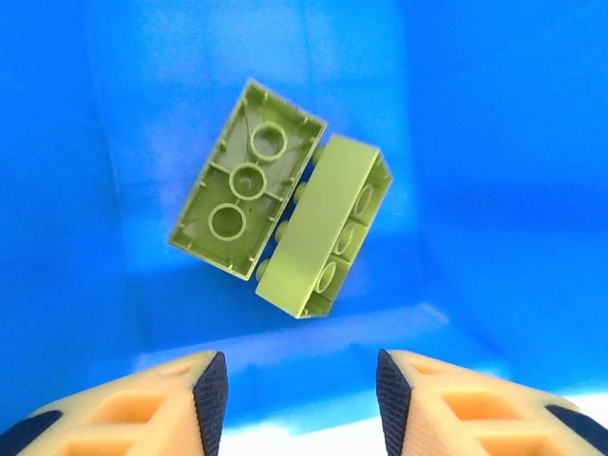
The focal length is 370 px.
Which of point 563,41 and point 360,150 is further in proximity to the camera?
point 360,150

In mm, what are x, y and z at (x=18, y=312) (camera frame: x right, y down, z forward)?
(-62, 18, 81)

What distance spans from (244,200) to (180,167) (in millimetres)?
36

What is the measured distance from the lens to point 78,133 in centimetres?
12.0

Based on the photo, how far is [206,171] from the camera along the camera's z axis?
12.9 centimetres

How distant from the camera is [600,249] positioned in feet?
0.282

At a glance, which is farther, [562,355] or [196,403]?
[562,355]

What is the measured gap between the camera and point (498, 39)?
0.357 feet

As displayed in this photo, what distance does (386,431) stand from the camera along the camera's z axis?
0.086 m

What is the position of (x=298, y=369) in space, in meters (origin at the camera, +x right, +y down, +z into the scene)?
(0.000, 0.049, 0.131)

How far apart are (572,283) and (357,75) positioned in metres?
0.111

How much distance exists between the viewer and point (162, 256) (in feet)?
0.490

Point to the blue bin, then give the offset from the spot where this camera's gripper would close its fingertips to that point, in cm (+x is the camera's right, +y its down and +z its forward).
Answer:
[494,142], offset (6.0, -6.2, 2.2)

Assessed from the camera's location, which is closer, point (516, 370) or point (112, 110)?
point (516, 370)

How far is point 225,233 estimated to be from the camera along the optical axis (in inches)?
5.18

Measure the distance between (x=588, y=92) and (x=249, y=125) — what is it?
97 millimetres

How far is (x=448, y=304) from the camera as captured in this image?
0.149 meters

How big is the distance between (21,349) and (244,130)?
9.1cm
